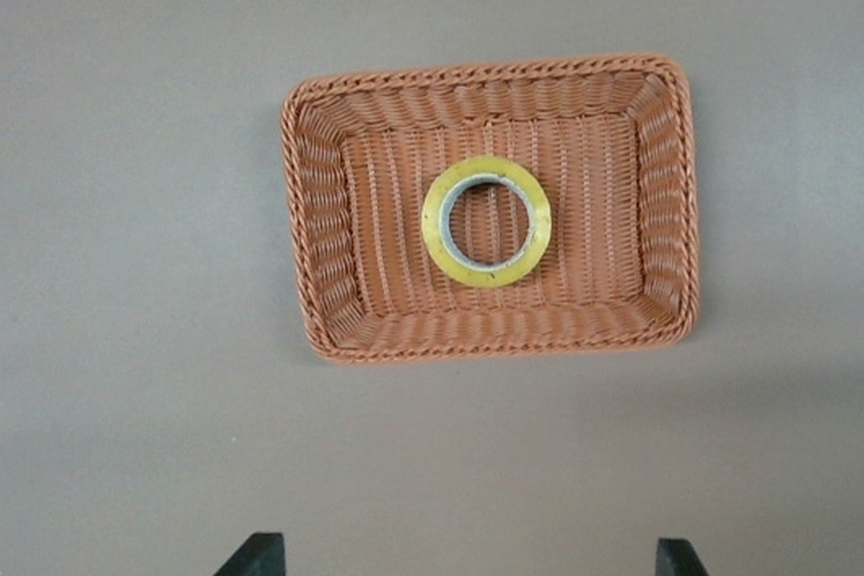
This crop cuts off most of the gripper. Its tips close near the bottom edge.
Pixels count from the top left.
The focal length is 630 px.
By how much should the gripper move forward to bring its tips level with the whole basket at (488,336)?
41.1 cm
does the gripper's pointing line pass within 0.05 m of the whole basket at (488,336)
yes
